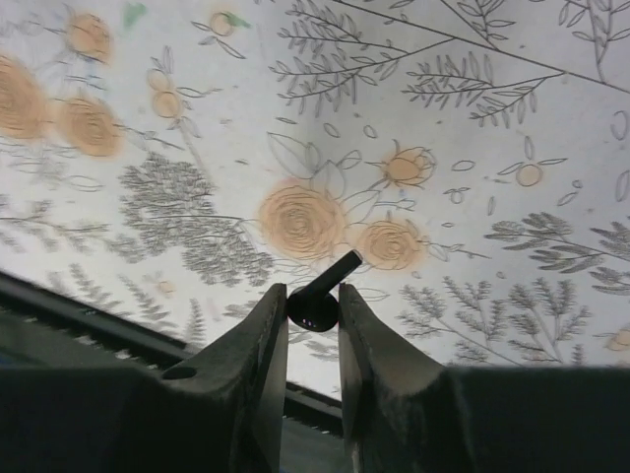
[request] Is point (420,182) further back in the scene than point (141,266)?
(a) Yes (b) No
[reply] b
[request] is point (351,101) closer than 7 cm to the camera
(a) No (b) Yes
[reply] a
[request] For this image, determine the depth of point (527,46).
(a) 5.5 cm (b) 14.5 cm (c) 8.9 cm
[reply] b
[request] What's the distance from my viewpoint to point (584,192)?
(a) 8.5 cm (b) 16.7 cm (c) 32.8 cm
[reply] b
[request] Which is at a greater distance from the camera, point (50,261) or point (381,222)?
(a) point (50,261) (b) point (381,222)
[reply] a
